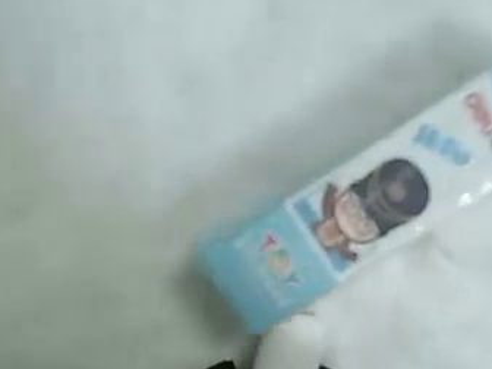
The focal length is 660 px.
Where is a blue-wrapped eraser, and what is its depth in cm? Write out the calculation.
Location: (273, 261)
Edge pixels: (367, 148), (419, 233)
Size in the image = √((419 − 367)² + (233 − 148)²) = 100 px
True size ≈ 2.0 cm
Depth = focal length × true size / size in the image = 660 × 2.0 / 100 = 13.2 cm
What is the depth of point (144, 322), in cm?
14.8
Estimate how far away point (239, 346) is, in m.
0.149
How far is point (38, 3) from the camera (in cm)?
13.2
